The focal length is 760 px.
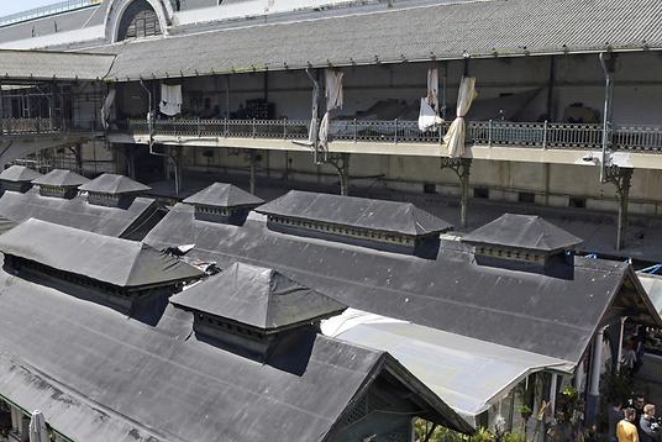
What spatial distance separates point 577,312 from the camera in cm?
1487

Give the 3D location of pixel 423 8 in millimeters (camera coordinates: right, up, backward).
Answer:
(3612, 8455, -31434)

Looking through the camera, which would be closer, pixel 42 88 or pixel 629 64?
pixel 629 64

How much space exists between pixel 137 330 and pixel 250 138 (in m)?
20.1

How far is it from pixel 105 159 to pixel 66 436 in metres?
33.7

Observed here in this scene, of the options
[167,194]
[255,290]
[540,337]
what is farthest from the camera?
[167,194]

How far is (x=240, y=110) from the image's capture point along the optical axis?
1466 inches

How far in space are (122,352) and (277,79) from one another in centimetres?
2568

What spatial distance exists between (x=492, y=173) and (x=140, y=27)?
87.4 ft

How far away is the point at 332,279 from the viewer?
1837cm

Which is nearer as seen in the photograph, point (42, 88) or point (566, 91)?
point (566, 91)

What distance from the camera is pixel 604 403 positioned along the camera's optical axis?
1610cm

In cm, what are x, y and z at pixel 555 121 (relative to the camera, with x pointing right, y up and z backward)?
(765, 338, -2718)

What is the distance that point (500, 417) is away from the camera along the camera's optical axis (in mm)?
14391

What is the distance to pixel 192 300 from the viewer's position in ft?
37.1

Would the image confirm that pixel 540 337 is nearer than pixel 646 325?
Yes

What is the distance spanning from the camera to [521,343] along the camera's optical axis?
14776 millimetres

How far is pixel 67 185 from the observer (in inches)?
1137

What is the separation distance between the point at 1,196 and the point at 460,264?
21.2 meters

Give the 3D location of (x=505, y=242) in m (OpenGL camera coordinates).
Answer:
(3.68, -0.47, -16.49)

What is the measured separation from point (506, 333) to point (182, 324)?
21.7 feet

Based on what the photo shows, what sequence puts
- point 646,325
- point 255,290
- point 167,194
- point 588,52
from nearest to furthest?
point 255,290 < point 646,325 < point 588,52 < point 167,194

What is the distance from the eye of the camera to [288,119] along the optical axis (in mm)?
35336
